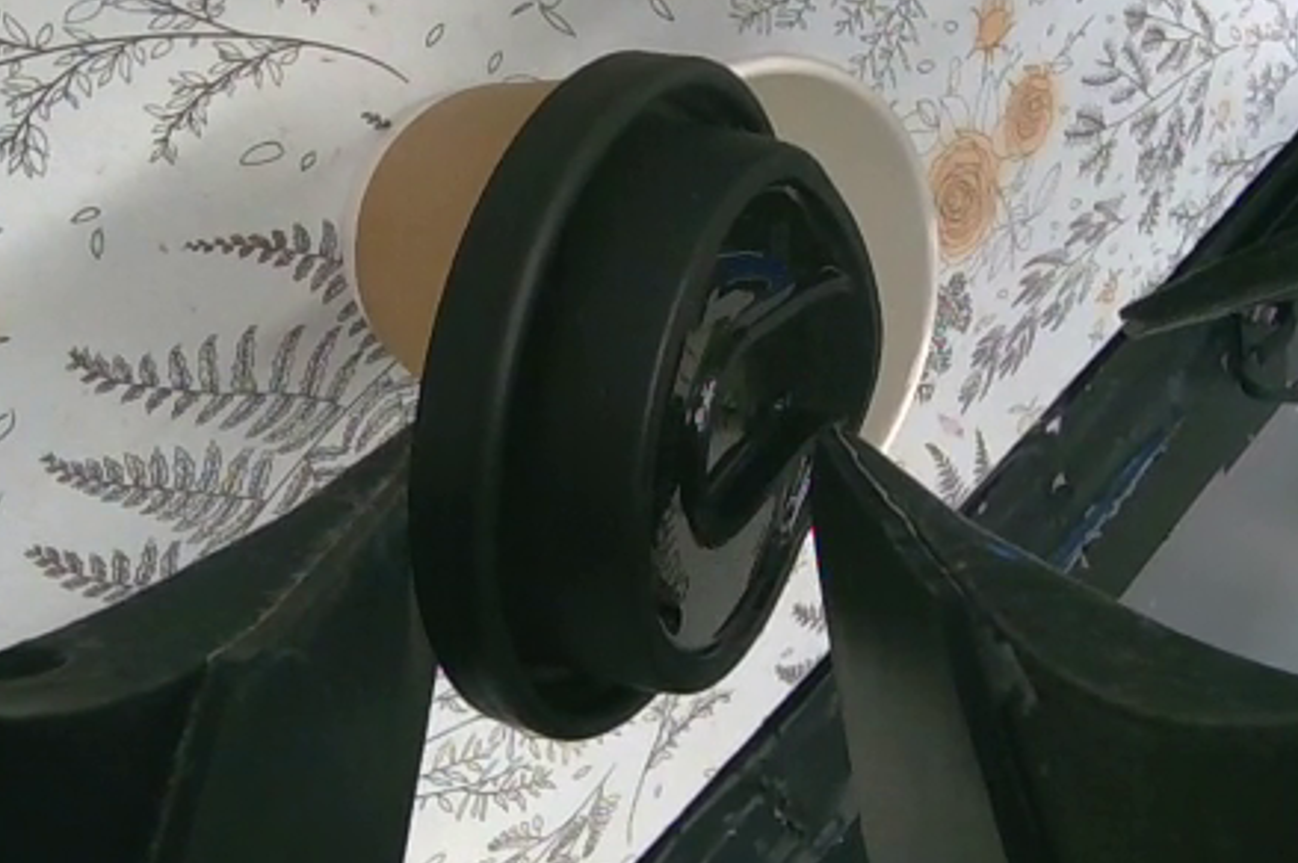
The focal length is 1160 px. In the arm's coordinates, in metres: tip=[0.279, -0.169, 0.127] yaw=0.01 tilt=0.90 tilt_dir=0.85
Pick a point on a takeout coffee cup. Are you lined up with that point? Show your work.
Takeout coffee cup: at (427, 169)
Going straight down, the gripper lands at: (634, 452)
Gap right in the image ~ 0.016 m (measured in the arm's xy plane; from this camera angle, the point appears left of the landing spot)
Gap up in the image ~ 0.027 m
Image right, in the arm's axes = (cos(yaw), sin(yaw)) = (cos(0.01), sin(0.01)) = (1.000, 0.010)
Image up, in the arm's axes = (-sin(yaw), cos(yaw)) = (-0.010, 1.000)
Move = gap right * image right + gap up * image up = 0.016 * (1.000, 0.010) + 0.027 * (-0.010, 1.000) = (0.016, 0.027) m
Target = tip + move = (0.279, -0.169) + (0.016, 0.027) = (0.295, -0.142) m
Distance to move = sqrt(0.016**2 + 0.027**2) = 0.031 m
Lined up (within 0.02 m)? 0.031 >= 0.02, so no
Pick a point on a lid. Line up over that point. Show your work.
Lid: at (657, 308)
Going straight down, the gripper lands at: (634, 452)
Gap right in the image ~ -0.015 m
Gap up in the image ~ 0.025 m
Image right, in the arm's axes = (cos(yaw), sin(yaw)) = (cos(0.01), sin(0.01)) = (1.000, 0.010)
Image up, in the arm's axes = (-sin(yaw), cos(yaw)) = (-0.010, 1.000)
Move = gap right * image right + gap up * image up = -0.015 * (1.000, 0.010) + 0.025 * (-0.010, 1.000) = (-0.015, 0.025) m
Target = tip + move = (0.279, -0.169) + (-0.015, 0.025) = (0.264, -0.144) m
Distance to move = sqrt((-0.015)**2 + 0.025**2) = 0.029 m
Lined up to begin with (within 0.02 m)? 0.029 >= 0.02, so no
